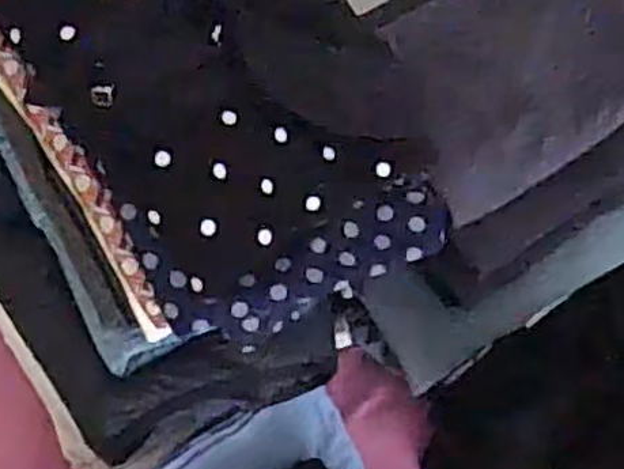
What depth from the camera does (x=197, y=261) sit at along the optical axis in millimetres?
498

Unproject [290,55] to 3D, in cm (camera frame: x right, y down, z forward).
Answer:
(-1.3, -10.3, 52.8)

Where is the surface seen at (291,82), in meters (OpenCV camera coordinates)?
(-0.013, -0.087, 0.524)

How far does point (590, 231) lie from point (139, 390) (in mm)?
387

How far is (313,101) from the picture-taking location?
53.0 cm

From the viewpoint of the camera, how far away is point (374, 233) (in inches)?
21.52

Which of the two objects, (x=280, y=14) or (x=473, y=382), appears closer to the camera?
(x=280, y=14)

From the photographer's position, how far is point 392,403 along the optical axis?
739 millimetres

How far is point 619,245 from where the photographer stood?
78.4 cm

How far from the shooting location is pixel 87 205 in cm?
53.4

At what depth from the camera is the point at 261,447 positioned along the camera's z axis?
0.674 meters

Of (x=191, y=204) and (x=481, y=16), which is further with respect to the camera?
(x=481, y=16)

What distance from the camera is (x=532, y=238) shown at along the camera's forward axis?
703 millimetres

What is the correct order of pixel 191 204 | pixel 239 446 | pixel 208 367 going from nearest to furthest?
pixel 191 204 → pixel 208 367 → pixel 239 446

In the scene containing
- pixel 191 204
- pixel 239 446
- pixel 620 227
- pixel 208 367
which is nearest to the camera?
pixel 191 204

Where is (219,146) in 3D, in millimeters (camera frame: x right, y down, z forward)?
(-52, -49, 501)

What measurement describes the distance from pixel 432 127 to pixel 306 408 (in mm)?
233

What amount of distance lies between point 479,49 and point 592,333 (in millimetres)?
239

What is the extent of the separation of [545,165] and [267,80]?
25.5cm

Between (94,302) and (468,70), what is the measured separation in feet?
1.089

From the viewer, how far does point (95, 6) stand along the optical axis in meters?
0.504

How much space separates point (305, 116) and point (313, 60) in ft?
0.116
